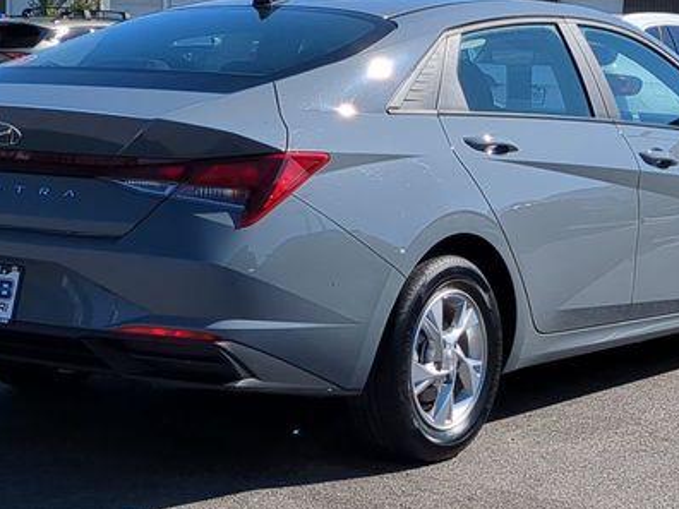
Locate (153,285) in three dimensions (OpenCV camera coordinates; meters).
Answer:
(-0.56, 0.09, 4.83)

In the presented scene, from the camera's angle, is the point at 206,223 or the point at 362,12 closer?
the point at 206,223

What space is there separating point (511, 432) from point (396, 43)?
5.13 feet

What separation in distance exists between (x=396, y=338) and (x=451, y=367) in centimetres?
35

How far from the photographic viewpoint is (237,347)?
4.84 metres

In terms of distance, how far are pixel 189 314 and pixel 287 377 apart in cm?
40

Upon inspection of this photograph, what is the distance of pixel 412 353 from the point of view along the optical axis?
532cm

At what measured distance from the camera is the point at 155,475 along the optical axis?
535 cm

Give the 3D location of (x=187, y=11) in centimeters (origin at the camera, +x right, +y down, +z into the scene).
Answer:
(-61, -98, 639)

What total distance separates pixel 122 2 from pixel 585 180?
5267 cm

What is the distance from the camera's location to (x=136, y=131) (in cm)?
489

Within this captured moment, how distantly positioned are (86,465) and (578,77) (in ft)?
8.14

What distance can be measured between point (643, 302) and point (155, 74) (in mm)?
2331

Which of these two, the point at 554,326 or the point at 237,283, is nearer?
the point at 237,283

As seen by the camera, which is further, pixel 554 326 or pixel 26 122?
pixel 554 326

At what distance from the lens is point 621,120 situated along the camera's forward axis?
647 cm

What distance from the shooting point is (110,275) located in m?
4.87

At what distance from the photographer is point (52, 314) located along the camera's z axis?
16.3 ft

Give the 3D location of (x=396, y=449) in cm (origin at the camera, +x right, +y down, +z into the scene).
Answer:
(19, 66, 541)

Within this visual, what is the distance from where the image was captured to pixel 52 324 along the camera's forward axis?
16.3ft

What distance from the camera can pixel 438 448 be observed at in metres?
5.49
